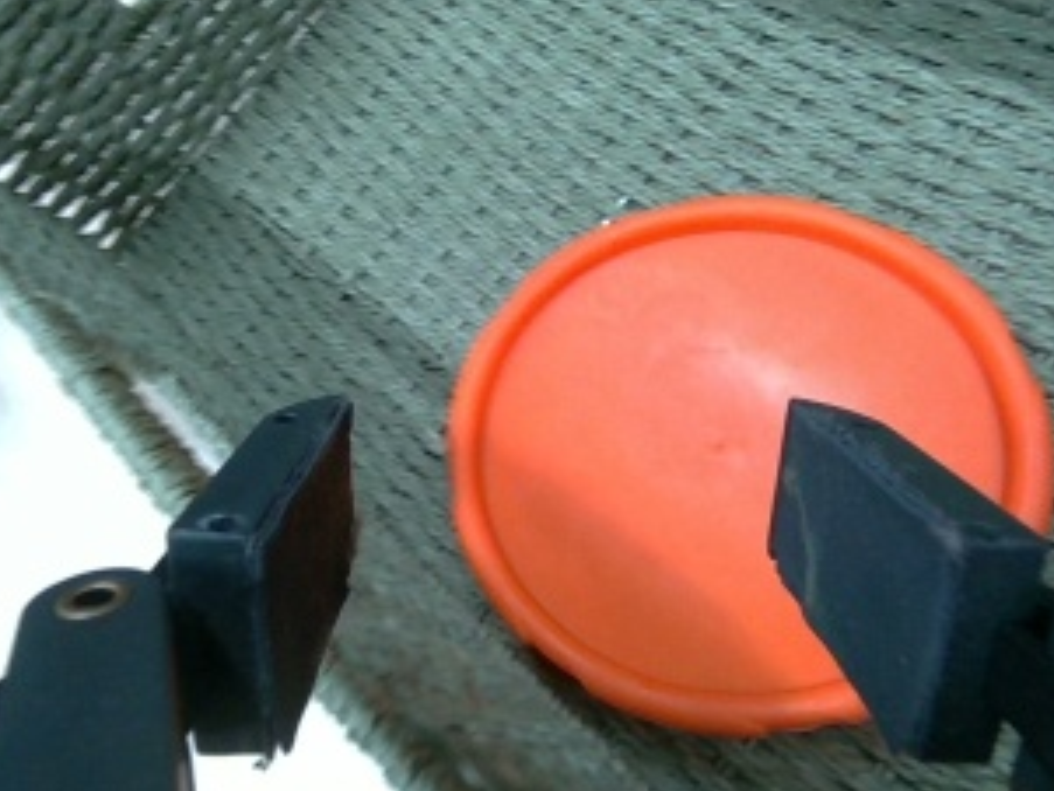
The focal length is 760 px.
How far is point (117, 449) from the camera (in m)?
0.155
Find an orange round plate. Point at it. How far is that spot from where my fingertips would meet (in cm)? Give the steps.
Where the fingertips would meet: at (549, 436), depth ≈ 11.2 cm
Orange round plate: at (726, 460), depth ≈ 19.8 cm
Ahead = object depth − fingertip depth = 19.8 − 11.2 = 8.6 cm
Right of the fingertips ≈ 5.3 cm
Down from the fingertips ≈ 1.1 cm
Total distance = √(ahead² + right² + down²) = √(8.6² + 5.3² + 1.1²) = 10.2 cm
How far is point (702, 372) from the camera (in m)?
0.207
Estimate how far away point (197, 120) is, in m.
0.332
